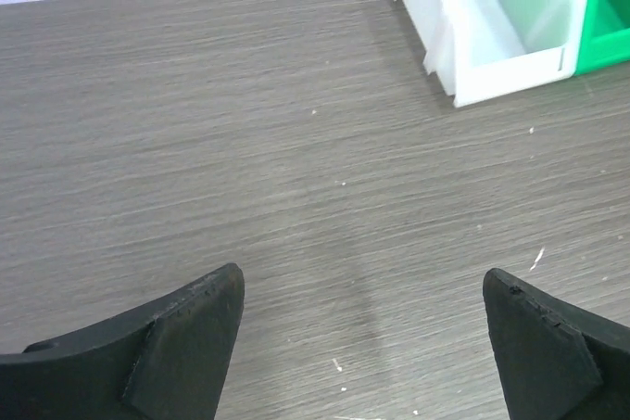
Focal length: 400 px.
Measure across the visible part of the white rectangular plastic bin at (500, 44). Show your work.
Physical size: about 13.3 cm
Opposite edges: (426, 53), (577, 53)
Size in the image = 577 - 426 = 151 px
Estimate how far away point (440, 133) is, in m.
0.36
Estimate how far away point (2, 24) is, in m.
0.34
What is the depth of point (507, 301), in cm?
12.2
